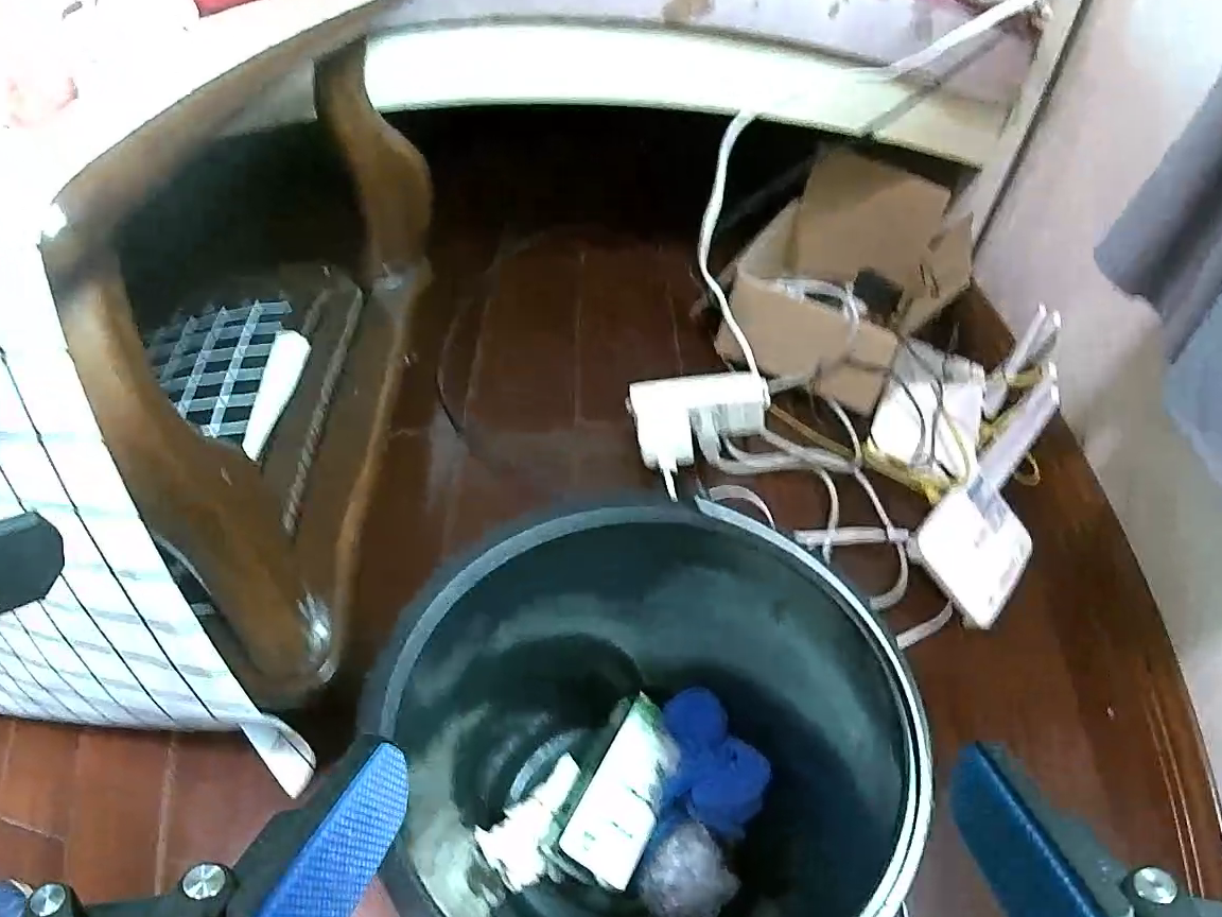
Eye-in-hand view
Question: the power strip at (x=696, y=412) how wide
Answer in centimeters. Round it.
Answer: roughly 8 cm

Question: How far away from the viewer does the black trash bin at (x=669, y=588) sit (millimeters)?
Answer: roughly 359 mm

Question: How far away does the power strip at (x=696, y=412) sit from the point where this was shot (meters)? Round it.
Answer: roughly 0.63 m

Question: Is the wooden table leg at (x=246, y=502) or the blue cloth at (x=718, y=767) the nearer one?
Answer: the wooden table leg

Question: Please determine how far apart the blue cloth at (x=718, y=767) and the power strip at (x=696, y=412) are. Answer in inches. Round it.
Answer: roughly 14 in

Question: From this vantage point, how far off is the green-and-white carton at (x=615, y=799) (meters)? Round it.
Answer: roughly 0.41 m

